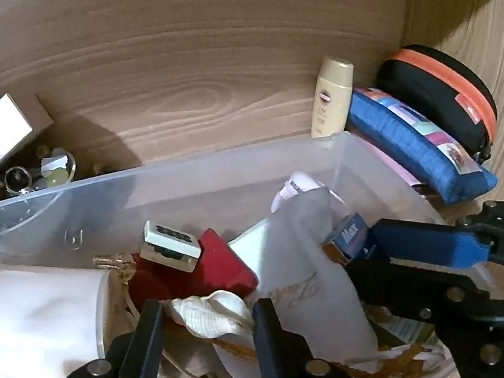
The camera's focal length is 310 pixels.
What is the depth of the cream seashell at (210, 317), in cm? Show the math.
Physical size ≈ 1.7 cm
Endpoints: (208, 295), (212, 338)
Size in the image = √((212 - 208)² + (338 - 295)²) = 43 px
Depth = focal length · physical size / size in the image = 310 · 1.7 / 43 = 12.3 cm
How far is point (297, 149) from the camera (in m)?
0.194
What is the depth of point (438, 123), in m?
0.248
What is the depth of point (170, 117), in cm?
28.6
